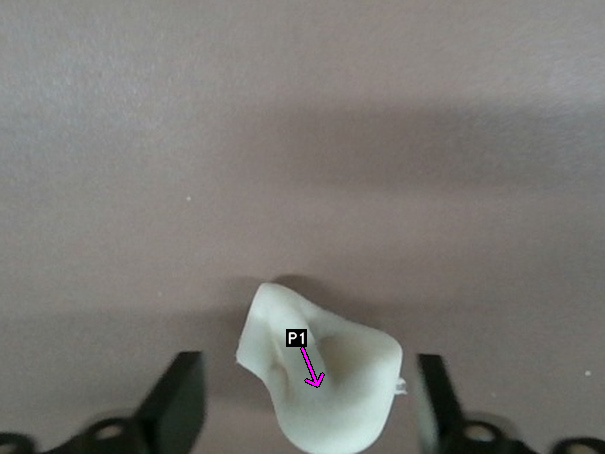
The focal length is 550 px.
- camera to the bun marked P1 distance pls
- approx. 18.1cm
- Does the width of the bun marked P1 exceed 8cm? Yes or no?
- no
